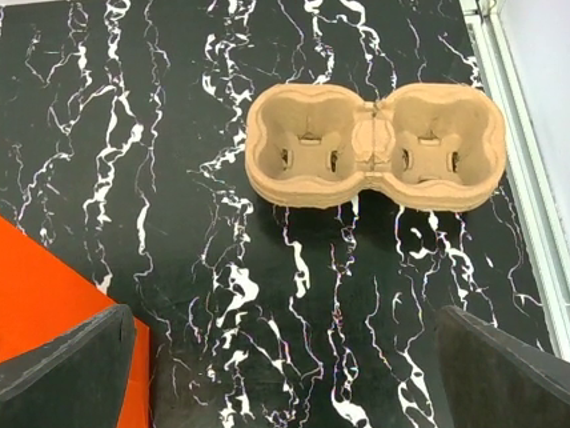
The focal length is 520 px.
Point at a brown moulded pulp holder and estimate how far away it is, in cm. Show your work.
Position in the image: (426, 146)
Endpoints: (247, 142), (505, 149)
Apparent span = √((505 - 247)² + (149 - 142)²) = 258 px
True span ≈ 21.3 cm
Depth = focal length · true span / apparent span = 520 · 21.3 / 258 = 42.9 cm
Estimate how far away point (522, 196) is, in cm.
50.6
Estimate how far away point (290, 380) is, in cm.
43.6
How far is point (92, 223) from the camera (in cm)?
48.9
